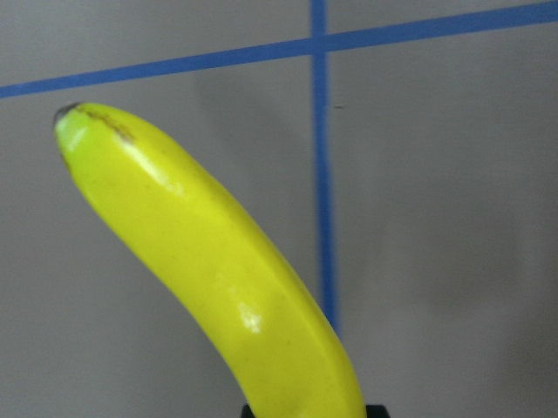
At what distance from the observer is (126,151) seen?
4.96 inches

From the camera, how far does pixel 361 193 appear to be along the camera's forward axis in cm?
23.4

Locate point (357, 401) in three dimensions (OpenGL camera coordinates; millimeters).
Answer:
(24, -60, -125)

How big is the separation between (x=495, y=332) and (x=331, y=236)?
0.325 ft

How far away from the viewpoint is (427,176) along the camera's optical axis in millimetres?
221

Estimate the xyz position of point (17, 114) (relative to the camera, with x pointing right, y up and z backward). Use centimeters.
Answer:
(-22.3, 7.9, -34.2)

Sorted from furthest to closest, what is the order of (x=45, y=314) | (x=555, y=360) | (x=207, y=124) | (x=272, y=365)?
(x=45, y=314) → (x=207, y=124) → (x=555, y=360) → (x=272, y=365)

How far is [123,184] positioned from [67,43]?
261 mm

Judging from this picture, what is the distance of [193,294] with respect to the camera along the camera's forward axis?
0.411 feet

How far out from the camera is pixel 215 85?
270mm

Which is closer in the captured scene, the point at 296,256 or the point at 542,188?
the point at 542,188

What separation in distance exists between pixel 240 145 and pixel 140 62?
4.12 inches

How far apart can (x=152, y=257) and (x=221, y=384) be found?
6.84 inches

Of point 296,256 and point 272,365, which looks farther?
point 296,256

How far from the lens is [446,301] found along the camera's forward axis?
0.22m

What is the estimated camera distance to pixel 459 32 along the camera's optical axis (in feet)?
0.70

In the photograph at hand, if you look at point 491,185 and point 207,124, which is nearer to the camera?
point 491,185

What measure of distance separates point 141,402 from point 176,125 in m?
0.20

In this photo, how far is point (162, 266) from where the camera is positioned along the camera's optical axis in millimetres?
127

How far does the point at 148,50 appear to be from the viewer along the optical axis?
290 millimetres

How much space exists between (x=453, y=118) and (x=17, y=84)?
346mm

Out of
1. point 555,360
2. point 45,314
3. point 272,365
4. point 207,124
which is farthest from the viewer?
point 45,314

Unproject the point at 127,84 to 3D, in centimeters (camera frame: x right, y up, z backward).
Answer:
(-11.2, 9.1, -29.7)
